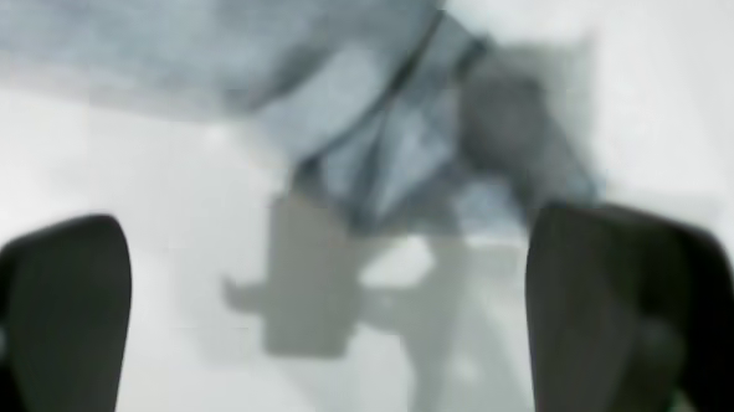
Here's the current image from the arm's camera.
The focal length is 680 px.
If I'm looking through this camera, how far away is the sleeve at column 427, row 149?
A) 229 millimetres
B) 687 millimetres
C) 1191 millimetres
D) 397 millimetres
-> A)
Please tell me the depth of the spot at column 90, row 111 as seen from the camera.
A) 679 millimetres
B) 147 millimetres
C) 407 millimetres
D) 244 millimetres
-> D)
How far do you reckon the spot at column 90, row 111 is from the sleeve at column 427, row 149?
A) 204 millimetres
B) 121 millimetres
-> B)
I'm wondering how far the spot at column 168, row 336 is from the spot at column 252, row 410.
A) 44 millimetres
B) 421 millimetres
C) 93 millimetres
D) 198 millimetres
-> A)
